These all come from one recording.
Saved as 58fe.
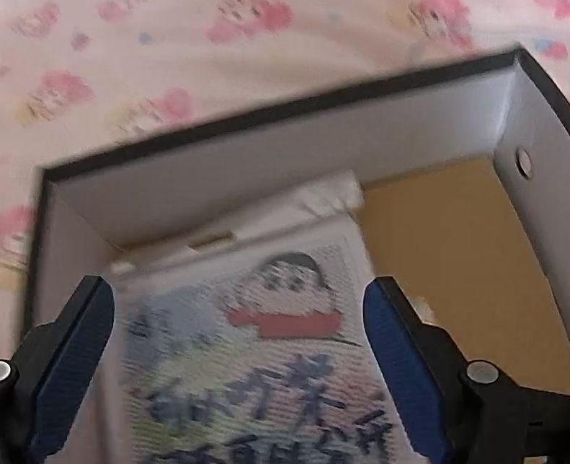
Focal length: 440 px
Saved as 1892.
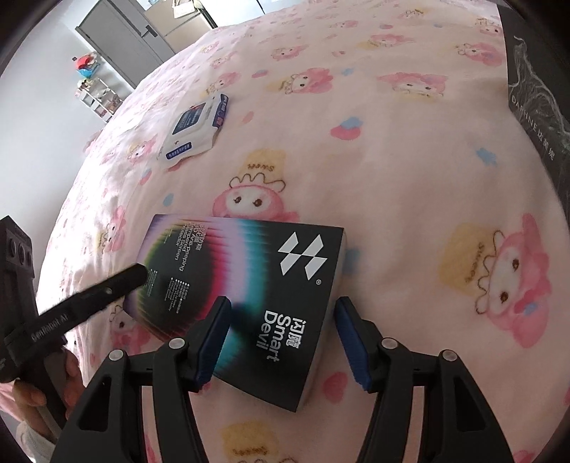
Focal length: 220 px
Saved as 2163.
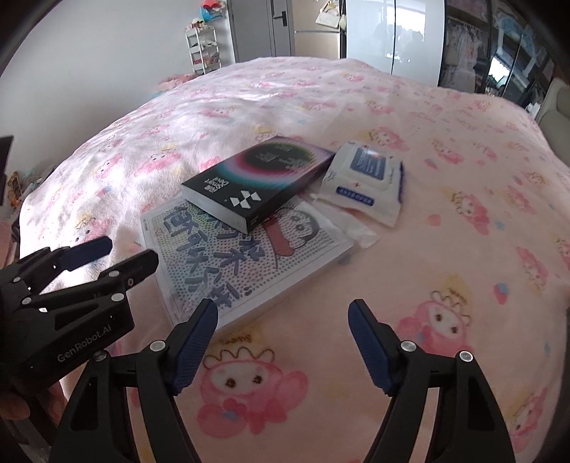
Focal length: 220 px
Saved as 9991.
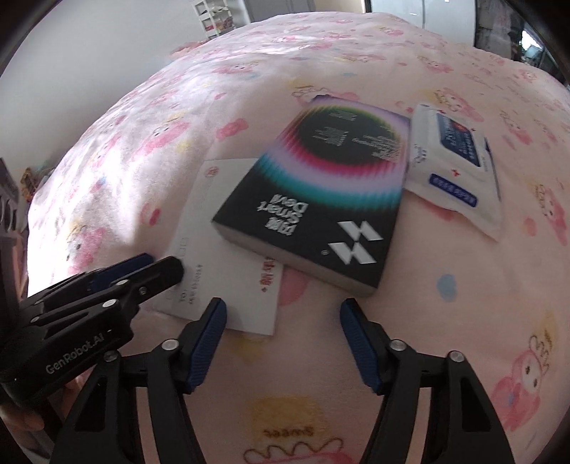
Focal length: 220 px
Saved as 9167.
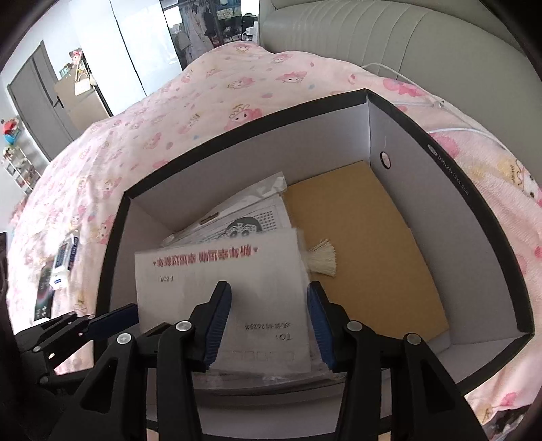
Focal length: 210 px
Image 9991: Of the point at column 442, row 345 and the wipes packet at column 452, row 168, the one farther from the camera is the wipes packet at column 452, row 168.
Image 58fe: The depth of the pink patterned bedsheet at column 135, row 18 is 46 cm.
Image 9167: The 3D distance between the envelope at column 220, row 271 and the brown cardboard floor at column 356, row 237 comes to 13 cm.
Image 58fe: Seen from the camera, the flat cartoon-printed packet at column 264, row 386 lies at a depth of 23 cm.
